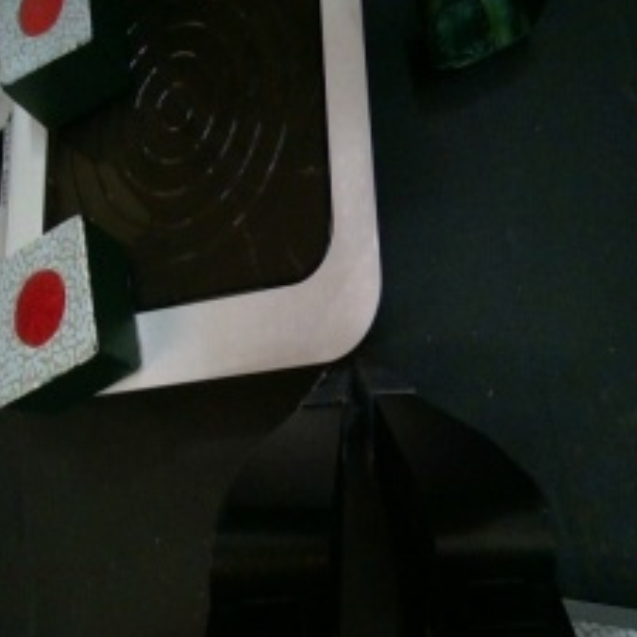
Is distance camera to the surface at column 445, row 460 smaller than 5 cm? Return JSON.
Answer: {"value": false}
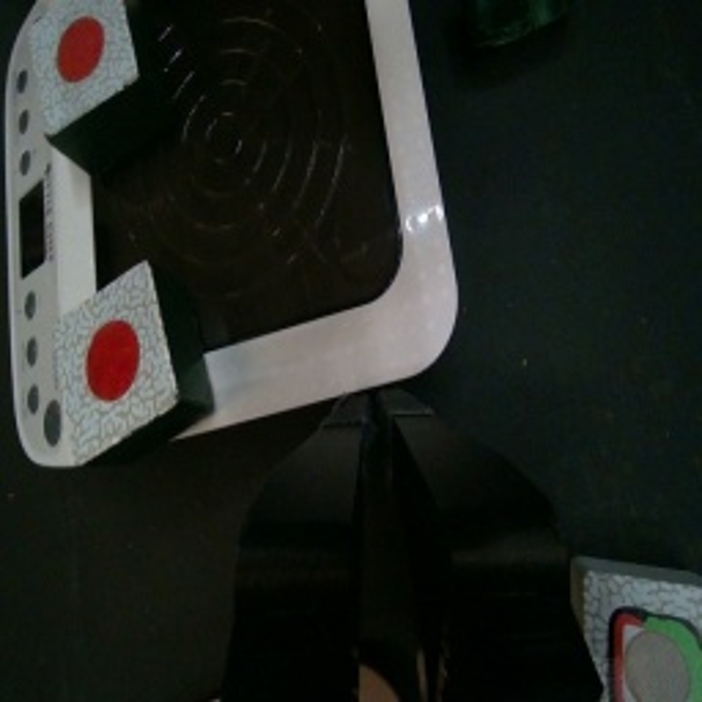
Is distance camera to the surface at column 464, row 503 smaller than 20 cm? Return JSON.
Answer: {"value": true}
